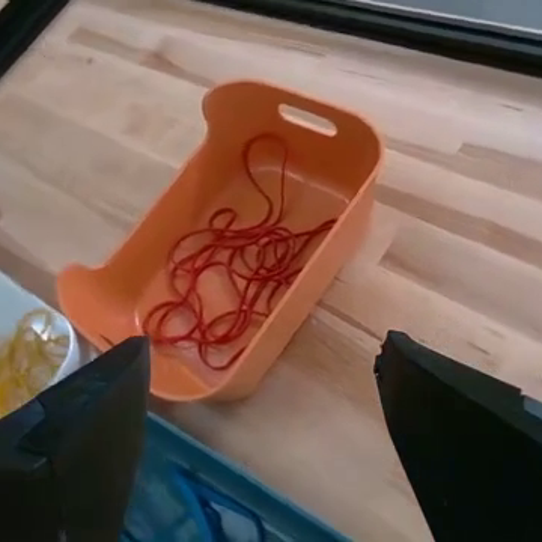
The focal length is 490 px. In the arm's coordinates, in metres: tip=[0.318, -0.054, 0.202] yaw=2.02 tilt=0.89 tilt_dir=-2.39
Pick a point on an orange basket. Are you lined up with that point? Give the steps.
Orange basket: at (112, 292)
Going straight down, the gripper lands at: (369, 459)
Gap right in the picture ~ -0.164 m
Gap up in the picture ~ 0.117 m
Picture right, in the arm's axes = (cos(yaw), sin(yaw)) = (cos(2.02), sin(2.02)) = (-0.434, 0.901)
Picture up, in the arm's axes = (-sin(yaw), cos(yaw)) = (-0.901, -0.434)
Move = gap right * picture right + gap up * picture up = -0.164 * (-0.434, 0.901) + 0.117 * (-0.901, -0.434) = (-0.034, -0.199) m
Goal = tip + move = (0.318, -0.054) + (-0.034, -0.199) = (0.284, -0.253) m
Length of the move = sqrt((-0.034)**2 + (-0.199)**2) = 0.202 m
Lined up (within 0.02 m)? 0.202 >= 0.02, so no
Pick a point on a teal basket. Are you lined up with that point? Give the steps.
Teal basket: at (199, 503)
Going straight down, the gripper lands at: (369, 459)
Gap right in the picture ~ -0.107 m
Gap up in the picture ~ -0.023 m
Picture right, in the arm's axes = (cos(yaw), sin(yaw)) = (cos(2.02), sin(2.02)) = (-0.434, 0.901)
Picture up, in the arm's axes = (-sin(yaw), cos(yaw)) = (-0.901, -0.434)
Move = gap right * picture right + gap up * picture up = -0.107 * (-0.434, 0.901) + (-0.023) * (-0.901, -0.434) = (0.067, -0.086) m
Goal = tip + move = (0.318, -0.054) + (0.067, -0.086) = (0.385, -0.140) m
Length of the move = sqrt(0.067**2 + (-0.086)**2) = 0.109 m
Lined up (within 0.02 m)? 0.109 >= 0.02, so no
